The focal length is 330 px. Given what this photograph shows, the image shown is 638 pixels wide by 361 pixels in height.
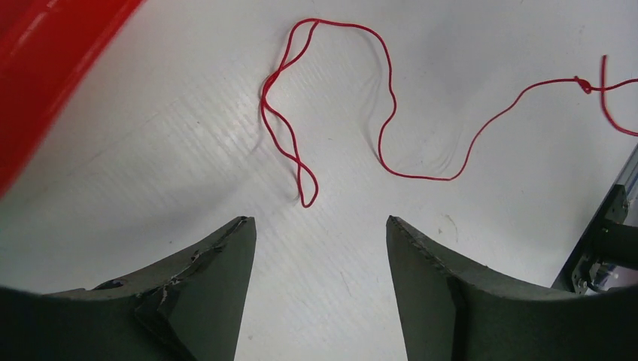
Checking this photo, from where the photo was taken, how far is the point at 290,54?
20.0 cm

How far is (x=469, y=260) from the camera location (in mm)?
93

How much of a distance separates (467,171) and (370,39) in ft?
0.515

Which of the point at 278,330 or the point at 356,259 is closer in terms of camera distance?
the point at 278,330

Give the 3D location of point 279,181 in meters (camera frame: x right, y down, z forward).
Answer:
(-0.028, -0.001, 0.207)

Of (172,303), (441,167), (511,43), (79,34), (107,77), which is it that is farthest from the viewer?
(511,43)

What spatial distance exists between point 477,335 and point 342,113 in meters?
0.183

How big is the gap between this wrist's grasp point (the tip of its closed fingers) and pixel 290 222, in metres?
0.069

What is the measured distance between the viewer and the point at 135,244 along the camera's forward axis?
0.554 ft

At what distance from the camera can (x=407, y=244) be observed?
11.1 cm

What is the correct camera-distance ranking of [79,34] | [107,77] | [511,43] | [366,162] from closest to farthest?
[79,34] < [107,77] < [366,162] < [511,43]

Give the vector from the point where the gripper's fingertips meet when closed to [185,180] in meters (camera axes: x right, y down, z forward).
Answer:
(-0.074, -0.020, 0.029)

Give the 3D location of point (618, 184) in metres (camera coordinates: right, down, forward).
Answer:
(0.474, 0.002, 0.518)

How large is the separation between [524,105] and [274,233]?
303 mm

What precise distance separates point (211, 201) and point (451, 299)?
14.8 centimetres

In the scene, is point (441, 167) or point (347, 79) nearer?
point (347, 79)

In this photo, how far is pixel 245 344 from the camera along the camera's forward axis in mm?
209

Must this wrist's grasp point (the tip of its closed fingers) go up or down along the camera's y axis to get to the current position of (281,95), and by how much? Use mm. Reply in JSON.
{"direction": "up", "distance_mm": 72}

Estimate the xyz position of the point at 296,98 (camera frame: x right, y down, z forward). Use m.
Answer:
(-0.017, -0.054, 0.206)

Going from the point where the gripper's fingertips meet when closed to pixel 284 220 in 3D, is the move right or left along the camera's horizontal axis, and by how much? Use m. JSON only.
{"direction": "left", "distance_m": 0.024}

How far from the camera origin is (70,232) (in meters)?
0.154

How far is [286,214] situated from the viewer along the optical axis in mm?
213

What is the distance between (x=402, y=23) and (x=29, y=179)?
24.5cm

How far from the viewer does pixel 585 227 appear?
0.472 m

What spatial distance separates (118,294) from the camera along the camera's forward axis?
6.0cm

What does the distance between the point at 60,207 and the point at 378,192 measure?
7.61 inches
